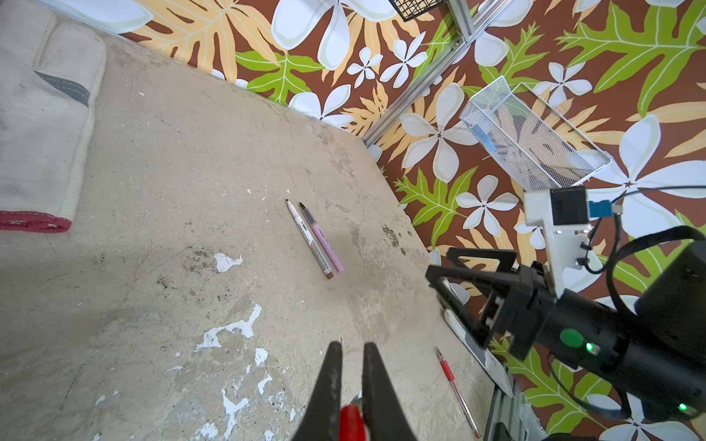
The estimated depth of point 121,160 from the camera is 0.248 metres.
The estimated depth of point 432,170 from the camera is 0.755 metres.
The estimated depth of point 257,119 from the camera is 0.450 metres.
